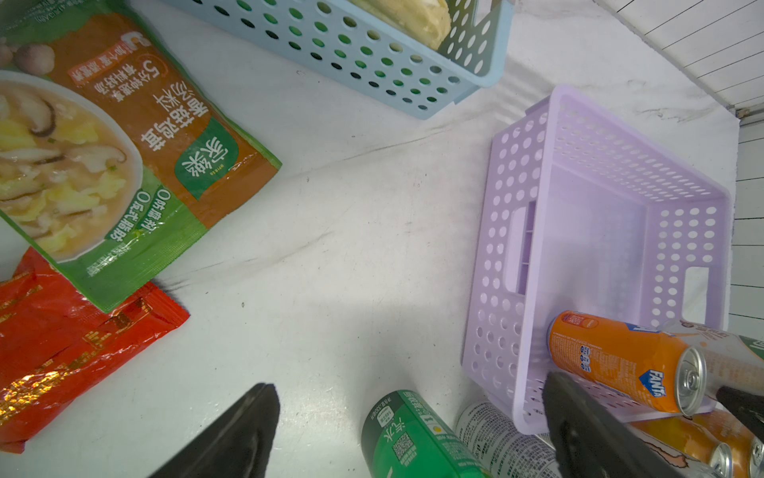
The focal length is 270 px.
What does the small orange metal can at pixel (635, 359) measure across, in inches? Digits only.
2.3
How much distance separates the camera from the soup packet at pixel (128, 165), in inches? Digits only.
6.1
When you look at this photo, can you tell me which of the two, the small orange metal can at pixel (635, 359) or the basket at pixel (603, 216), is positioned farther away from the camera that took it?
basket
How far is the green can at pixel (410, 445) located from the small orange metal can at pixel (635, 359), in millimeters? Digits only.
205
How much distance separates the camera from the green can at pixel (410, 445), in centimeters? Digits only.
18.0
